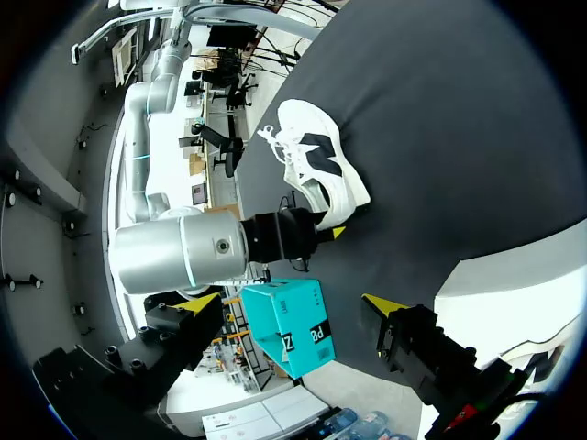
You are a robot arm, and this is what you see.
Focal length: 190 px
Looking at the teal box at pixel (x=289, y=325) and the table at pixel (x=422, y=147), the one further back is the teal box.
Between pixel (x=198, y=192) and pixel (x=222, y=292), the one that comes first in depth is pixel (x=222, y=292).
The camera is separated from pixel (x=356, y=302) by 43.1cm.
